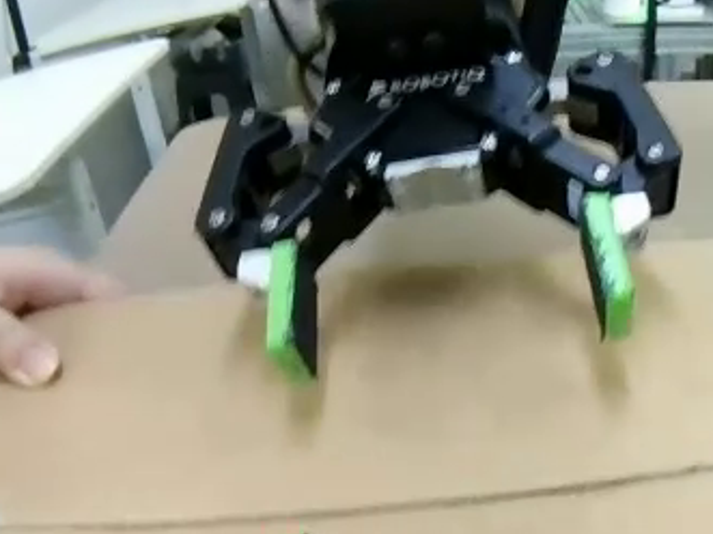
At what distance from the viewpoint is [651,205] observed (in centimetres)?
22.1

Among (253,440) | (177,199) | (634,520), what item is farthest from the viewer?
(177,199)

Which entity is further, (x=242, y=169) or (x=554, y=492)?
(x=242, y=169)

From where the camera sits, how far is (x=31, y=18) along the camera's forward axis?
207.5 cm

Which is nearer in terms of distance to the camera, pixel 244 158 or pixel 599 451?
pixel 599 451

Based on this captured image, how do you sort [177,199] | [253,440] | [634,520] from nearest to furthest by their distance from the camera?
[634,520] < [253,440] < [177,199]

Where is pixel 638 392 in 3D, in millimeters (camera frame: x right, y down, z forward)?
(81, 35, 212)

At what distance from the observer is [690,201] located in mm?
517

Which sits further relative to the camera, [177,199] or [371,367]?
[177,199]

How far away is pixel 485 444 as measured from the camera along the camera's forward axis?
0.207 m

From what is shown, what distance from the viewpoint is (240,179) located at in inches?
10.02

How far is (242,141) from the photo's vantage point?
263mm

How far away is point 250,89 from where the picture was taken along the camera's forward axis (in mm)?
2623

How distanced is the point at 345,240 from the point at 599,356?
0.294 ft

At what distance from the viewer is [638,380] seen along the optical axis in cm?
21.7

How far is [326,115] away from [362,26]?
0.104 ft

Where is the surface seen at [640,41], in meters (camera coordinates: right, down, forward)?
(0.549, -0.463, 1.449)

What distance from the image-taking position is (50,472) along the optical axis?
0.754ft

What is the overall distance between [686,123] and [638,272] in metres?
0.436

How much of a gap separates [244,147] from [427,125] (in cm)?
6.1

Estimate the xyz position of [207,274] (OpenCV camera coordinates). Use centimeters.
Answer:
(-10.4, 0.4, 53.9)

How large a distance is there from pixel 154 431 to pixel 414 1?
0.157 meters

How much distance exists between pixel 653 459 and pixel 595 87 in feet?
0.391
